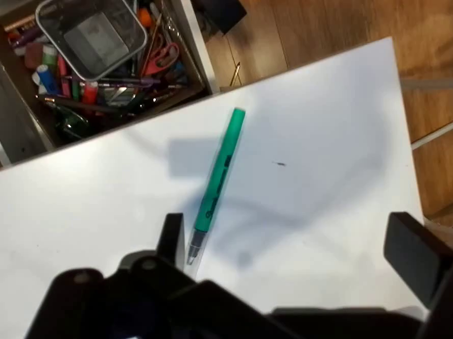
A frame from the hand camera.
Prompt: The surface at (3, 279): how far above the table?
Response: Approximately 0.0 inches

